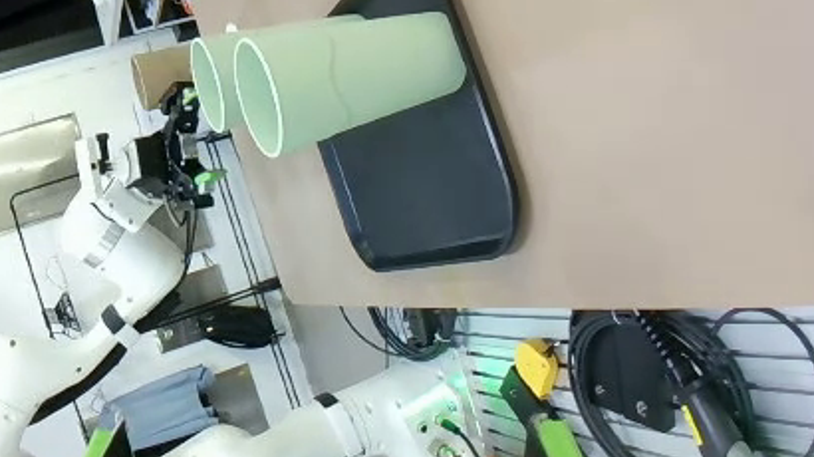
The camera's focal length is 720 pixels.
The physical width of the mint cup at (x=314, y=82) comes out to 0.07 m.
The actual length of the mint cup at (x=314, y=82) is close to 0.17 m.
